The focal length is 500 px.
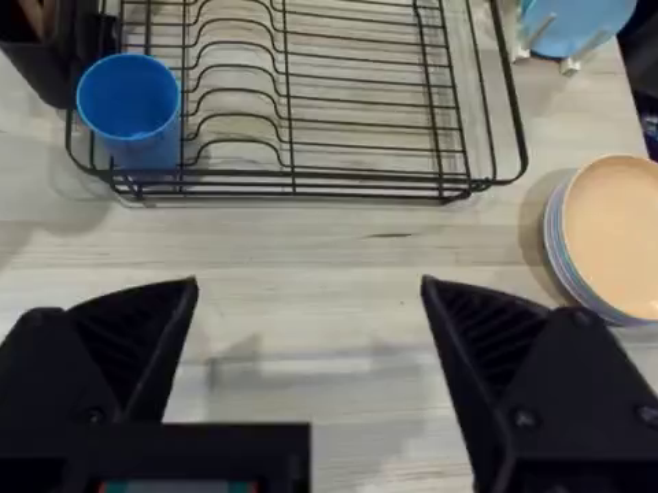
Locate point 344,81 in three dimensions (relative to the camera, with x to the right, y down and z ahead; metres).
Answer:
(0.017, -0.186, 0.561)

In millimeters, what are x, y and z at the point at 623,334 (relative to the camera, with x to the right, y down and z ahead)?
(311, 94, 551)

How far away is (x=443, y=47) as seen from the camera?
606mm

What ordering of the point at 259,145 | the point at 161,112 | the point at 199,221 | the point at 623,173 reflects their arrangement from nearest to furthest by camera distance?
the point at 161,112 < the point at 199,221 < the point at 259,145 < the point at 623,173

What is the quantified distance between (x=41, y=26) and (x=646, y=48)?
164.6cm

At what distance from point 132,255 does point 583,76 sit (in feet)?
1.898

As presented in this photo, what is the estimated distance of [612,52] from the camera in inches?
26.20

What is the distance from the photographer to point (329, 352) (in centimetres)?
47.5

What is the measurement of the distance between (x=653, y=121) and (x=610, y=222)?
1.525 m

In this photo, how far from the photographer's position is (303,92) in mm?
546

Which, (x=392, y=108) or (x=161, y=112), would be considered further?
(x=392, y=108)

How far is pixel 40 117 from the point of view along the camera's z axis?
47.5 centimetres

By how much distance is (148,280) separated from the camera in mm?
455

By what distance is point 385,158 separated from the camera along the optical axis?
546 millimetres

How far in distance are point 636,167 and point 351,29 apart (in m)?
0.349

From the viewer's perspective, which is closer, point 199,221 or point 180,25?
point 199,221

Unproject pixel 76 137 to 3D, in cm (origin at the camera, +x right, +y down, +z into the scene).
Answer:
(-24.8, -10.7, 47.8)

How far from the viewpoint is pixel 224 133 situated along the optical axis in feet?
1.681

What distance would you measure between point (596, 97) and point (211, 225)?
1.636 ft

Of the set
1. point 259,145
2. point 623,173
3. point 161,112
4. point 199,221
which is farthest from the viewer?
point 623,173

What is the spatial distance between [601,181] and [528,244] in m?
0.103

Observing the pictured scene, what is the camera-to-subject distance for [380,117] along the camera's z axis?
55.9 cm

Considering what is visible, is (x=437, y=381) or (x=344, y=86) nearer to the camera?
(x=437, y=381)
